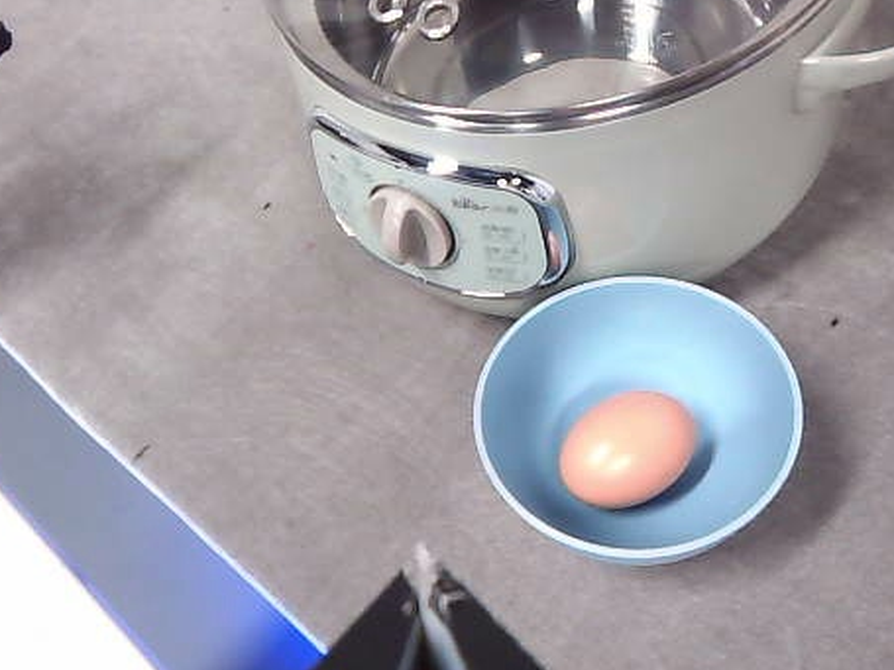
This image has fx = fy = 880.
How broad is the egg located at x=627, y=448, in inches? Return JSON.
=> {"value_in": 2.2}
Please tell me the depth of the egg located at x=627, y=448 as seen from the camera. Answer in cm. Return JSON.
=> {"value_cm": 34.1}
